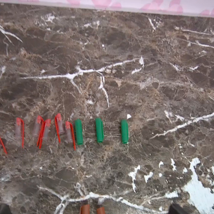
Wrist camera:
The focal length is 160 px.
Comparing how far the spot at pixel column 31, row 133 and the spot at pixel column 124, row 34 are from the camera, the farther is the spot at pixel column 124, row 34.
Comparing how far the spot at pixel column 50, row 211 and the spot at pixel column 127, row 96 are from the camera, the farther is the spot at pixel column 127, row 96.
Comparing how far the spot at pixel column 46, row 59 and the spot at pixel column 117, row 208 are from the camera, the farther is the spot at pixel column 46, row 59.
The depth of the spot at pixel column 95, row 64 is 15 inches.
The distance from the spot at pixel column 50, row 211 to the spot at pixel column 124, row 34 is 16 inches.
